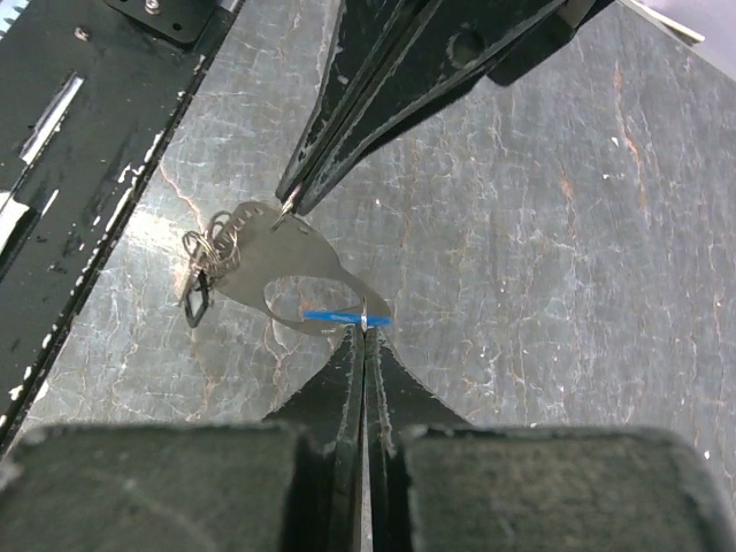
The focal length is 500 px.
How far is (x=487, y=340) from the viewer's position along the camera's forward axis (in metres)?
0.415

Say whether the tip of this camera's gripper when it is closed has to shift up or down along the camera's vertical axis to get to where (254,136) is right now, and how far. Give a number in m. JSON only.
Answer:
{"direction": "up", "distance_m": 0.124}

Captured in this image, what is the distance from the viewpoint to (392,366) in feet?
0.354

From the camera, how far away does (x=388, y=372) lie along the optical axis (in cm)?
10.4

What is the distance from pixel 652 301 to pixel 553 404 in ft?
0.537

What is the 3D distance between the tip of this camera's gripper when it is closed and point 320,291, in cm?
22.4

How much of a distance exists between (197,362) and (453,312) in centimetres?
20.2

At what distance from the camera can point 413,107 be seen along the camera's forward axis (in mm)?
133

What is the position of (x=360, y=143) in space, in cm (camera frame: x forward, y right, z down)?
(14.2, -0.2, -3.8)

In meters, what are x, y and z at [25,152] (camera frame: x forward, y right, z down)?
(0.320, -0.221, -0.080)

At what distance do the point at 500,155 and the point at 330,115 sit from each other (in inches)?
13.98

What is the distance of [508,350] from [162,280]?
278 millimetres

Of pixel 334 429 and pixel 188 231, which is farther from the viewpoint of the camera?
pixel 188 231

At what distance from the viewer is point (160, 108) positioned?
36.0 cm

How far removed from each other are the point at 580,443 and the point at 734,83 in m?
0.779

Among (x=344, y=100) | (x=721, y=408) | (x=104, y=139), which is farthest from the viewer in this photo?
(x=721, y=408)

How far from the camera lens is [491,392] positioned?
405 mm

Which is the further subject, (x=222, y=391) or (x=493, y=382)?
(x=493, y=382)

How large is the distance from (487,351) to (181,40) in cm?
33.9

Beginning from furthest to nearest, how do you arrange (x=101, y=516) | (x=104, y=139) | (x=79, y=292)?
(x=104, y=139) → (x=79, y=292) → (x=101, y=516)

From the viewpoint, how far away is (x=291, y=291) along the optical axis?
1.200 ft

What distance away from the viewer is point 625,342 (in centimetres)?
46.7

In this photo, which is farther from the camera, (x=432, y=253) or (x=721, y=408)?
(x=721, y=408)

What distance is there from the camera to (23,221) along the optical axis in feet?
1.032

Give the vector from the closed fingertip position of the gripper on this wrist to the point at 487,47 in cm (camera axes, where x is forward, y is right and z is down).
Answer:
(-3.5, 2.8, -7.0)

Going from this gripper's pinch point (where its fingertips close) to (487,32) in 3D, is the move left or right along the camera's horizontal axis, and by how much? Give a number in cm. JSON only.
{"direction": "right", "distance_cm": 2.8}

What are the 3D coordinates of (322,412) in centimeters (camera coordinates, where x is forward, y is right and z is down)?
(8.3, -0.8, 2.3)
